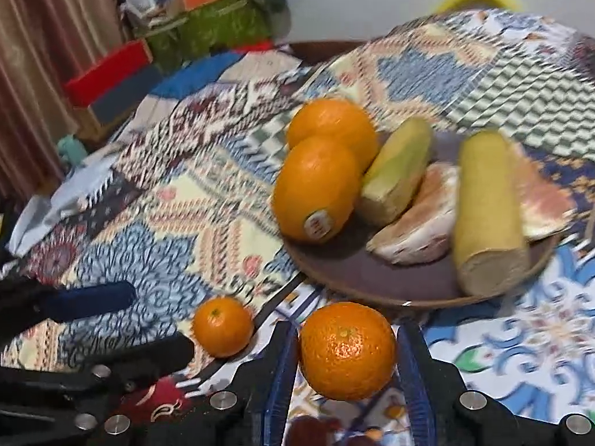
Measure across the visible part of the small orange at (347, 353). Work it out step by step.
True span ~ 3.5 cm
Endpoints: (345, 301), (350, 401)
Span in pixels = sqrt((350 - 345)**2 + (401 - 301)**2) = 100 px
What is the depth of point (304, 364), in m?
0.12
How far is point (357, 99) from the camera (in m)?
0.35
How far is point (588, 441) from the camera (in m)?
0.06
